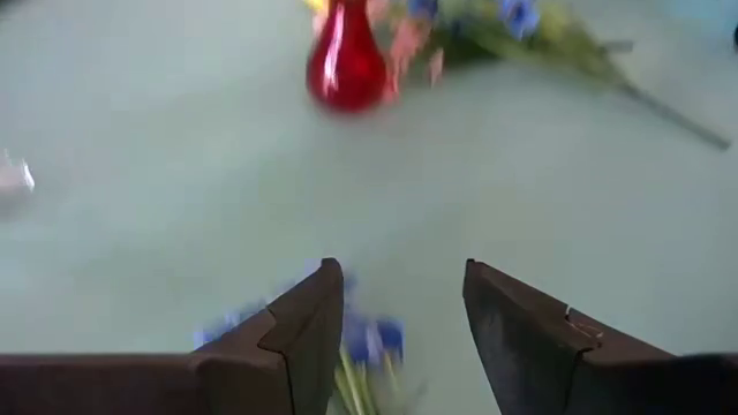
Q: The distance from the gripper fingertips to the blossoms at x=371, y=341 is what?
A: 13.2 centimetres
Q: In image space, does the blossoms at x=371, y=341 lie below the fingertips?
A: yes
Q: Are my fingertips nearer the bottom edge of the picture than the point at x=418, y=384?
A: no
